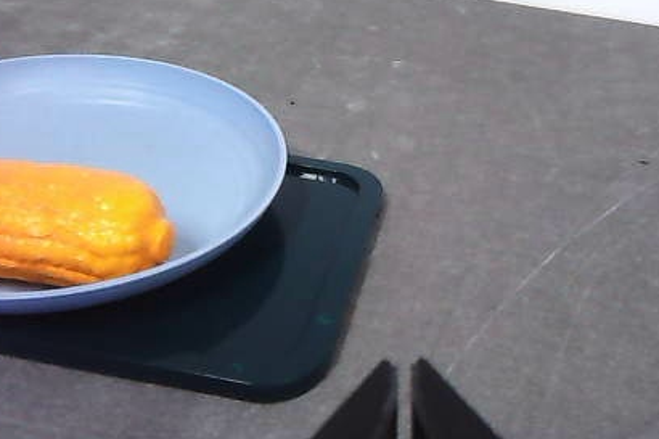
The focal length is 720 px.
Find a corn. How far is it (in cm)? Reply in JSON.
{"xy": [45, 224], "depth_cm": 26.3}
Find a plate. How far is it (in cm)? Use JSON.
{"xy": [167, 124], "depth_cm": 39.7}
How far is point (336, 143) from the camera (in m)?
0.43
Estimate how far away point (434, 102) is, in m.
0.49
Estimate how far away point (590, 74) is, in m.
0.57
